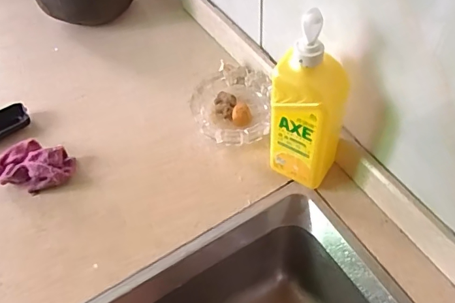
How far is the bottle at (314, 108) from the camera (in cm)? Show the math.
Edges: (319, 9), (285, 175)
Actual size: about 22.6 cm
Size in the image = sqrt((319 - 285)^2 + (175 - 9)^2) = 169 px
Focal length: about 440 px
Depth = focal length * actual size / size in the image = 440 * 22.6 / 169 = 58.8 cm
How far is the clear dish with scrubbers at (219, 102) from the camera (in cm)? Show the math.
Edges: (230, 63), (230, 144)
Actual size: about 14.1 cm
Size in the image = 144 - 63 = 81 px
Depth = focal length * actual size / size in the image = 440 * 14.1 / 81 = 76.6 cm
